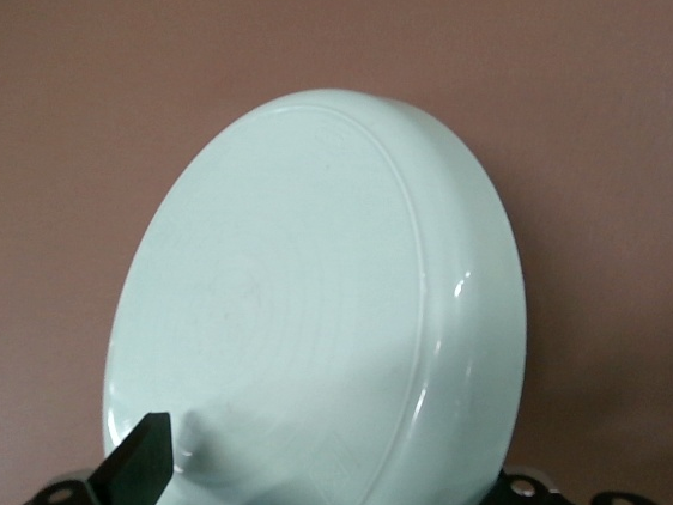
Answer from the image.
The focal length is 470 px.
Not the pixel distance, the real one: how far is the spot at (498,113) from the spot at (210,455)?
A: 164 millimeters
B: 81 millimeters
A: 164 millimeters
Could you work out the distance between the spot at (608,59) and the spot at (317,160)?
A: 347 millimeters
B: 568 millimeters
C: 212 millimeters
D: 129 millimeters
D: 129 millimeters
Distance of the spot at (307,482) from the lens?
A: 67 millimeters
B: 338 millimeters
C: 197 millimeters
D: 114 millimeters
D: 114 millimeters
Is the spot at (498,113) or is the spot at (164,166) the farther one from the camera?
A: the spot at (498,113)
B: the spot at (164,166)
B: the spot at (164,166)
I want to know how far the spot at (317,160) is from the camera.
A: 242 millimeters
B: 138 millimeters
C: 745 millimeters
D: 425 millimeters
B: 138 millimeters
